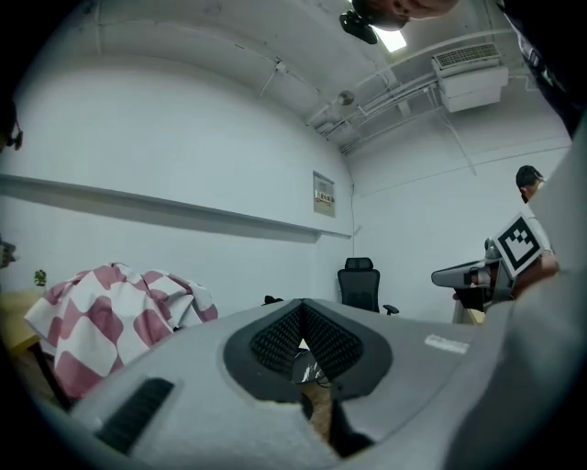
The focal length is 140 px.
Operator: Judging by depth only, is the spot at (404, 222) nearer to the viewer than the spot at (344, 261)?
A: No
B: Yes
Robot: B
Operator: What depth does the camera see the spot at (390, 221) at?
A: 4.86 m
B: 8.38 m
C: 1.63 m
D: 2.82 m
Robot: C
Operator: Compared with the spot at (370, 173), is the spot at (304, 281) closer to the camera?
A: No
B: Yes
Robot: B
Operator: Could you check if the spot at (322, 251) is closer to the camera than 4 m?
A: No
B: Yes
Robot: B
Operator: If I'm looking through this camera, how far away is the spot at (355, 274)?
A: 0.72 m
B: 1.57 m
Robot: B
